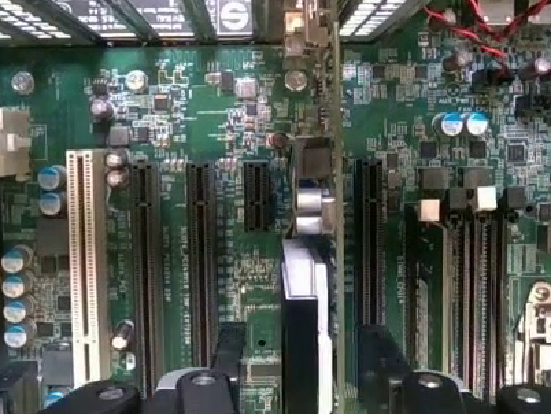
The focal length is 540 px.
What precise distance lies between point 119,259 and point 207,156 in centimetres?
4.9

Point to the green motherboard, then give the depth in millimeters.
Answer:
(170,113), 194 millimeters

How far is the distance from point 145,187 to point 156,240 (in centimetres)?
2.0

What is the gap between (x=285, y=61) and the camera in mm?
189

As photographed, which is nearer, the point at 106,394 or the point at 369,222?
the point at 106,394

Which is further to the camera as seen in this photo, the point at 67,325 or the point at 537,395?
the point at 67,325

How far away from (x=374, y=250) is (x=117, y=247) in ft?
0.31

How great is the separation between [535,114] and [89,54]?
164 millimetres

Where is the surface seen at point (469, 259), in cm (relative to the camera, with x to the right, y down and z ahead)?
(7.1, 1.9, 20.2)

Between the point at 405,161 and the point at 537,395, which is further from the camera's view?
the point at 405,161

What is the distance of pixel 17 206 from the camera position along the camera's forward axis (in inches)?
7.68

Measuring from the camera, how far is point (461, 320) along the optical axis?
0.677ft

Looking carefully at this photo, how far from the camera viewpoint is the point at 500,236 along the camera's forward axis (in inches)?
7.87

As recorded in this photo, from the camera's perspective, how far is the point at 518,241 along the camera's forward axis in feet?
0.68

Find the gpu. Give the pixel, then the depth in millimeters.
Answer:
(306, 318), 138 millimeters

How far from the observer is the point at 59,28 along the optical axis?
0.17 metres

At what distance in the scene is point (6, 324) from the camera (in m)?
0.20

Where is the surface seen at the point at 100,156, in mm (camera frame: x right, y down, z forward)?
(-62, -18, 190)

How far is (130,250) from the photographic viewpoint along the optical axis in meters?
0.20
